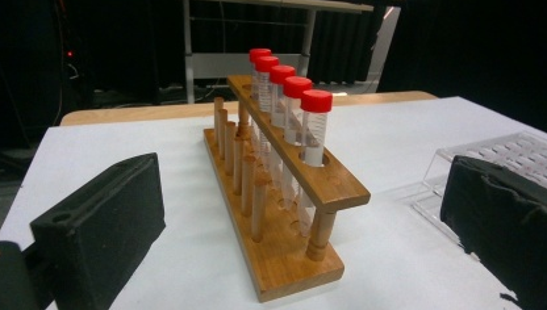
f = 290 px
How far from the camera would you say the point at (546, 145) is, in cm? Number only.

31.1

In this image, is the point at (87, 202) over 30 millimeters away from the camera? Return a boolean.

True

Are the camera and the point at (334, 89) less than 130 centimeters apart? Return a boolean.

False

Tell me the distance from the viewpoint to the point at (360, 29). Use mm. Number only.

2417

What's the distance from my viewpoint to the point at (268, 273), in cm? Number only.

20.5

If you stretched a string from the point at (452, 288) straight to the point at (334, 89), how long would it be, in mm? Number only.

2405

